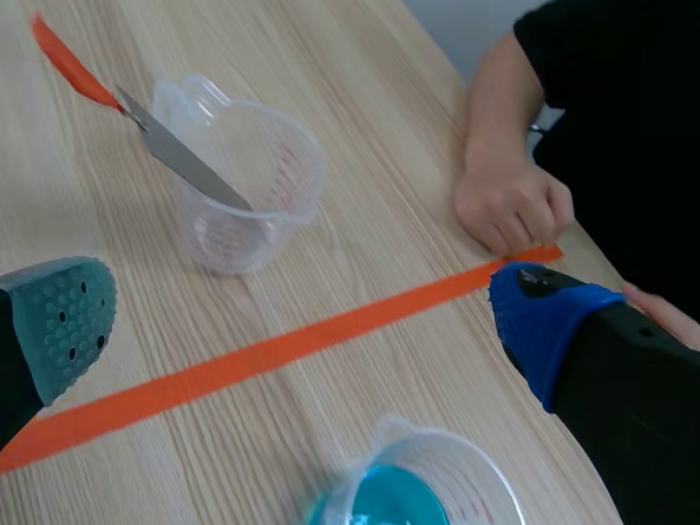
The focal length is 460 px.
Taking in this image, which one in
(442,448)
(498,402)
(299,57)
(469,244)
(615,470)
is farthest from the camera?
(299,57)

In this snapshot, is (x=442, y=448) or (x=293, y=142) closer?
(x=442, y=448)

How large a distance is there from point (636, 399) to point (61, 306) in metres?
0.105

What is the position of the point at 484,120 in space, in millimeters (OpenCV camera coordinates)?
(140, -148, 482)

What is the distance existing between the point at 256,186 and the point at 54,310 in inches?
10.35

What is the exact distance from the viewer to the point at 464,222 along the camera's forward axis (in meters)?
0.431

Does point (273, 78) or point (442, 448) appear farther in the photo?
point (273, 78)

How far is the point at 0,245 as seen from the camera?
274 mm

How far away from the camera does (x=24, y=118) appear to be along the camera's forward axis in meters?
0.327

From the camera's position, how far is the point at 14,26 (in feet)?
1.207

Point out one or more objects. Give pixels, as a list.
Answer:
- orange-red handle (72,66)
- beaker (414,505)

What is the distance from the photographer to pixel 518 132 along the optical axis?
47.0cm

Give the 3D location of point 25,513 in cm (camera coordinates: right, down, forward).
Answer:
(-15.5, 12.0, 21.5)

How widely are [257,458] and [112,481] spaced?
3.01 inches

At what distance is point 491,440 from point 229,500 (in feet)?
0.618

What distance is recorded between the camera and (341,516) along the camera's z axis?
0.198 meters

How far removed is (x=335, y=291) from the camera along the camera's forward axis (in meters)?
0.350

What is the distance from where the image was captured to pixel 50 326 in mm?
88
